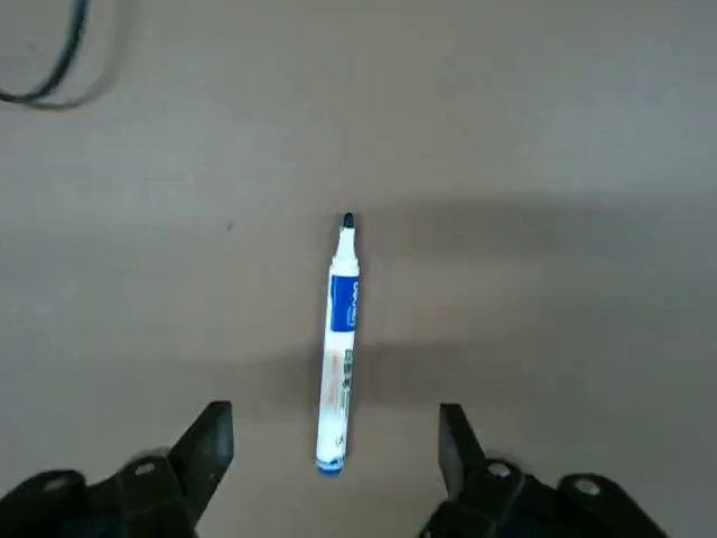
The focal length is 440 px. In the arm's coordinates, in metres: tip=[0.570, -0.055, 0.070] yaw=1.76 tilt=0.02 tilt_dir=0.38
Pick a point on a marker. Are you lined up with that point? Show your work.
Marker: pixel (342, 297)
Spot straight below the gripper: (345, 358)
Gap right in the picture ≈ -0.001 m
Gap up in the picture ≈ 0.032 m
Picture right, in the arm's axes = (cos(yaw), sin(yaw)) = (cos(1.76), sin(1.76)) = (-0.188, 0.982)
Picture up, in the arm's axes = (-sin(yaw), cos(yaw)) = (-0.982, -0.188)
Move = gap right × picture right + gap up × picture up = -0.001 × (-0.188, 0.982) + 0.032 × (-0.982, -0.188) = (-0.031, -0.007) m
New position = tip + move = (0.570, -0.055) + (-0.031, -0.007) = (0.539, -0.062) m
Distance to move = √((-0.031)² + (-0.007)²) = 0.032 m
Lined up (within 0.02 m)? 0.032 ≥ 0.02, so no
